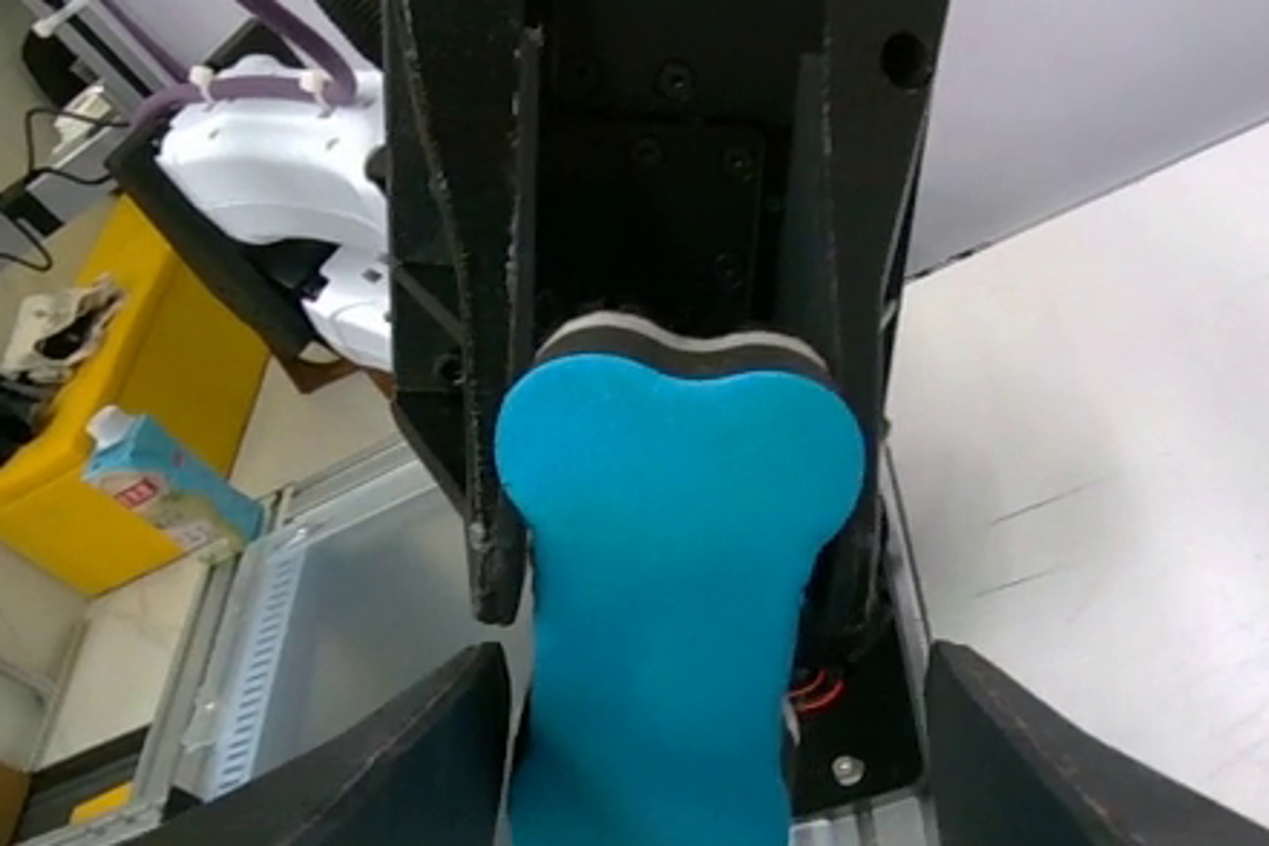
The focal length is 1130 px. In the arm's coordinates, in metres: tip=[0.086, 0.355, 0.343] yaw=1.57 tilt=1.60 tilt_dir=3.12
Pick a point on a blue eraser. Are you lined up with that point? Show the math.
Blue eraser: at (677, 588)
Where the gripper would land if lowered straight down: (712, 677)
Error right in the picture ≈ 0.010 m, ignoring height (the point only appears left of the landing spot because of the viewpoint)
Error up in the picture ≈ -0.007 m, ignoring height (the point only appears above the landing spot because of the viewpoint)
Picture right, in the arm's axes = (cos(yaw), sin(yaw)) = (cos(1.57), sin(1.57)) = (0.001, 1.000)
Picture up, in the arm's axes = (-sin(yaw), cos(yaw)) = (-1.000, 0.001)
Move = error right × picture right + error up × picture up = 0.010 × (0.001, 1.000) + (-0.007) × (-1.000, 0.001) = (0.007, 0.010) m
Goal = tip + move = (0.086, 0.355) + (0.007, 0.010) = (0.093, 0.365) m
Distance to move = √(0.007² + 0.010²) = 0.012 m
Lined up (within 0.02 m)? 0.012 < 0.02, so yes
